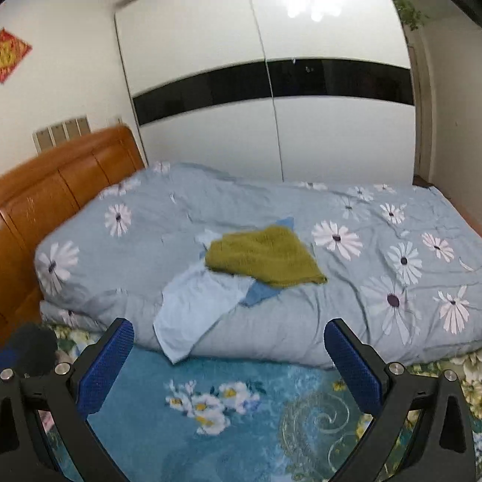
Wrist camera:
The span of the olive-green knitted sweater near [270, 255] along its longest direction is 32.6 cm.
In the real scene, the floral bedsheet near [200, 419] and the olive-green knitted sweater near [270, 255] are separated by 50.1 cm, point to point.
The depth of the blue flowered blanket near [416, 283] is 50.9 cm.
